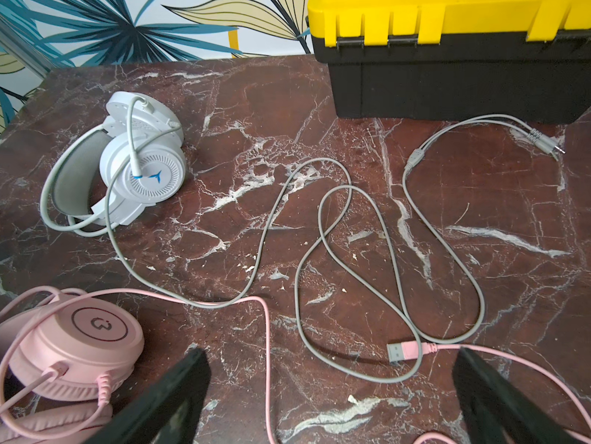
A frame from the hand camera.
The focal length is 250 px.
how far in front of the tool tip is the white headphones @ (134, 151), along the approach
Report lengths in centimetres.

24.3 cm

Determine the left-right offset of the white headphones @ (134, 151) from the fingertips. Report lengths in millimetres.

left 231 mm

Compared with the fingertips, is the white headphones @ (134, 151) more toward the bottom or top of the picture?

top

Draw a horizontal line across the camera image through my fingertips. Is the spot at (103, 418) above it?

no

